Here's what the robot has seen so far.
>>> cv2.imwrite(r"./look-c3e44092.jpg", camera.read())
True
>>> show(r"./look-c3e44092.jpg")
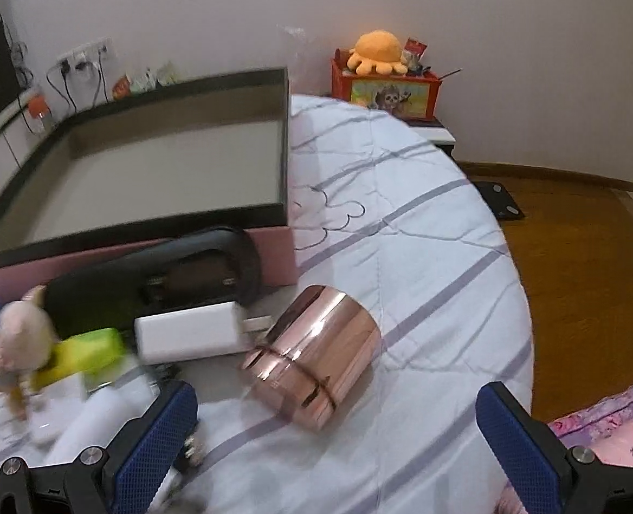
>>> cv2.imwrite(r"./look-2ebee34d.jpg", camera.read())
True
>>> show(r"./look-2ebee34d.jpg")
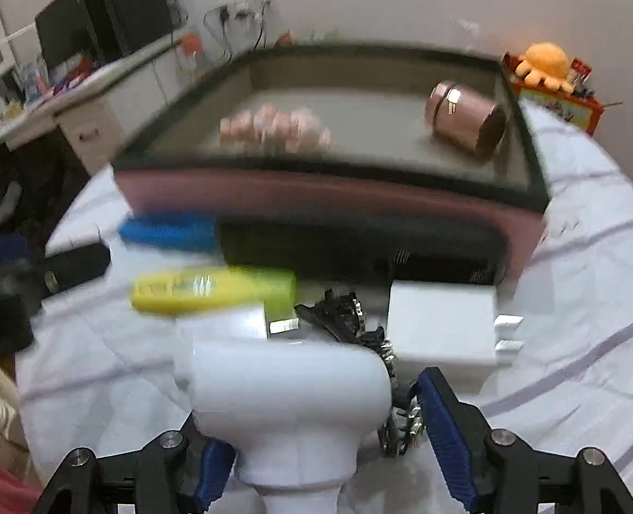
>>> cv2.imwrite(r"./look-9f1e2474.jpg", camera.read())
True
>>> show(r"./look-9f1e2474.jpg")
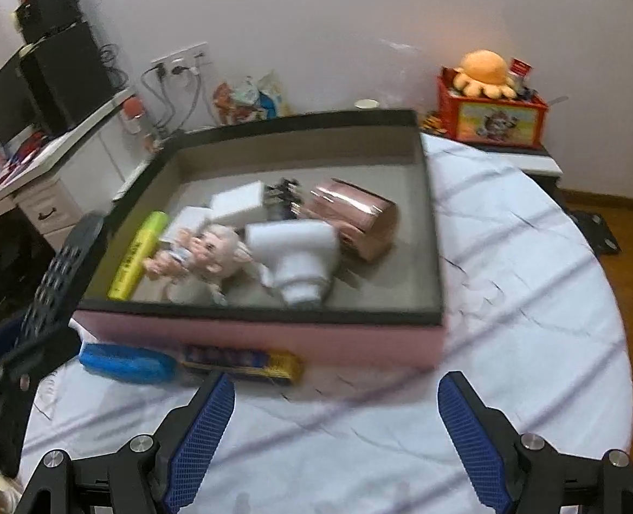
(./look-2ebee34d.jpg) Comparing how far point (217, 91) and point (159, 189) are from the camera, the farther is point (217, 91).
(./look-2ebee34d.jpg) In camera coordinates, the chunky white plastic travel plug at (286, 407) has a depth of 7.5 cm.
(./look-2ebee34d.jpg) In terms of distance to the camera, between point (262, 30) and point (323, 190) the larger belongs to point (262, 30).
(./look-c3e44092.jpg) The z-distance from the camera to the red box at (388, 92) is 94.1 cm.
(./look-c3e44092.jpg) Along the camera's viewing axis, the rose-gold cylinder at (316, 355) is 12.8 cm out.
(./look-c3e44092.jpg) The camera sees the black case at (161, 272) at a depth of 15.6 cm.
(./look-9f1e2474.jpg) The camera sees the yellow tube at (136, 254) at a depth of 28.5 cm.
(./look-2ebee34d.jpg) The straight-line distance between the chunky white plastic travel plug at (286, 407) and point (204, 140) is 29.4 cm.
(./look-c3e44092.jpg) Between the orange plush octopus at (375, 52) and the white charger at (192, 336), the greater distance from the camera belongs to the orange plush octopus.
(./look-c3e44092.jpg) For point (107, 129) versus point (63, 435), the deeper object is point (107, 129).
